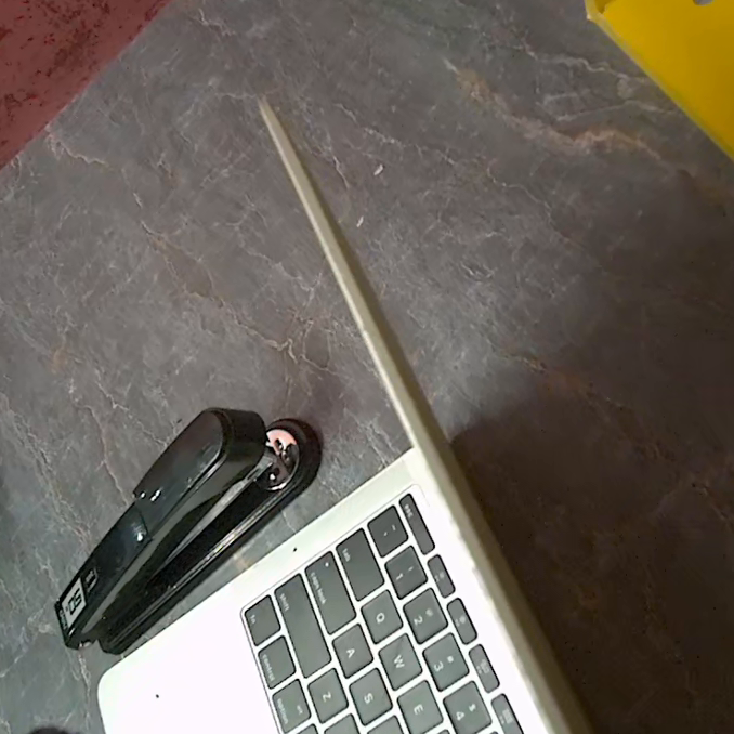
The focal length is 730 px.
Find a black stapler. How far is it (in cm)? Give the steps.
Position in the image: (194, 522)
Opposite edges: (60, 627), (288, 419)
Span in the image = sqrt((288 - 60)^2 + (627 - 419)^2) = 309 px
True span: about 14.7 cm
Depth = focal length * true span / span in the image = 730 * 14.7 / 309 = 34.7 cm
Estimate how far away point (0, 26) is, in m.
0.55
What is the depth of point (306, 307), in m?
0.40
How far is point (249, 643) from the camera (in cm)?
34.9
